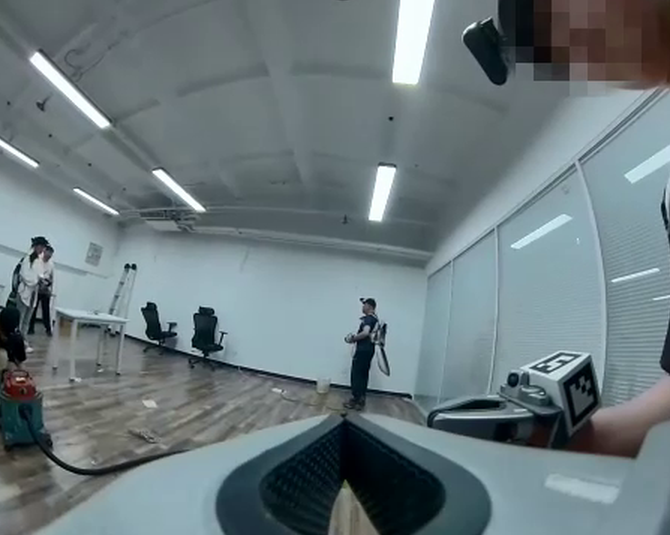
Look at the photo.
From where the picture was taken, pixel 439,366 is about 111.8in away.
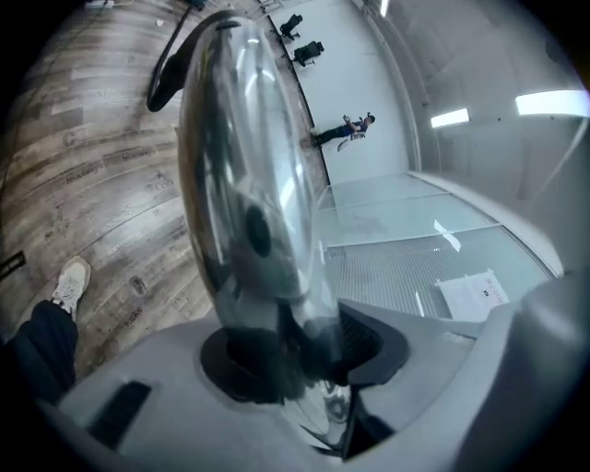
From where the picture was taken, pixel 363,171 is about 148.5in away.
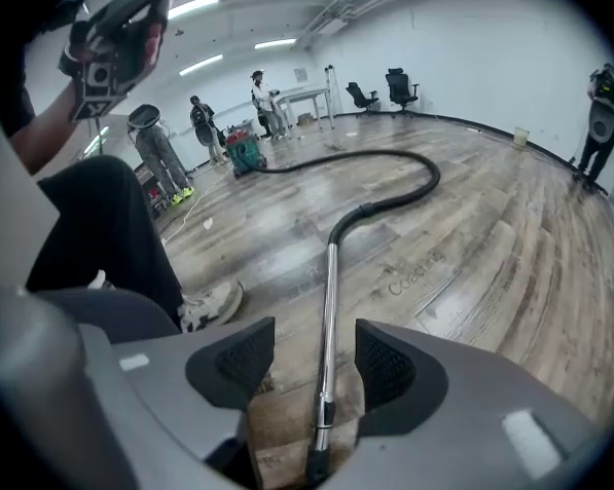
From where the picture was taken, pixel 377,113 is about 126.0in away.
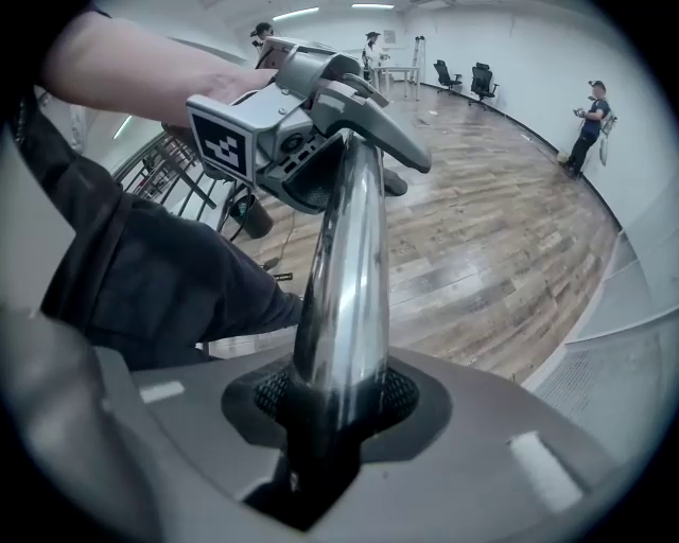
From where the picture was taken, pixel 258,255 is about 42.4in away.
